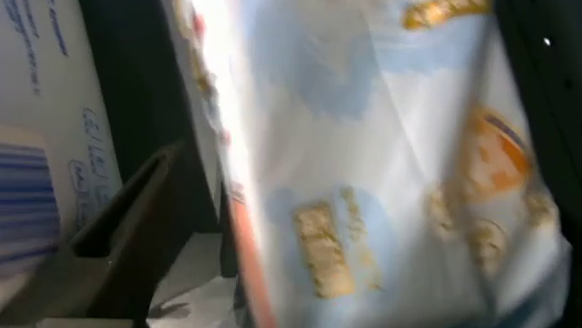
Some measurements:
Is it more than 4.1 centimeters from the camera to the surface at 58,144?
Yep.
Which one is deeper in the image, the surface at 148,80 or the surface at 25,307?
The surface at 148,80.
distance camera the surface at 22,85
9 centimeters.
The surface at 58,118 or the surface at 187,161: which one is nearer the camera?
The surface at 58,118.
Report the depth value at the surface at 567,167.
19 centimeters.
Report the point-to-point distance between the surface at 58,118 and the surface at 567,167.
23 centimeters.
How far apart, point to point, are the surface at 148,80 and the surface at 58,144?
8 centimeters.
